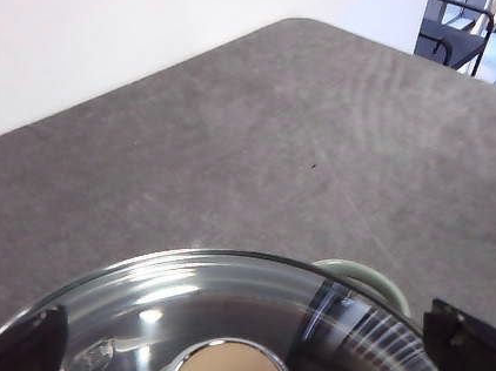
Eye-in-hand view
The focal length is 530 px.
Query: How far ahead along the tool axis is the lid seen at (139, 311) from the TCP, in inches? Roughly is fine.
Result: 5
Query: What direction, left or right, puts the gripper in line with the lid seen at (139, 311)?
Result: left
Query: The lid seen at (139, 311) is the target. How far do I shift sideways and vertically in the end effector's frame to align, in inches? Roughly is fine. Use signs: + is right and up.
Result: (-2, -3)
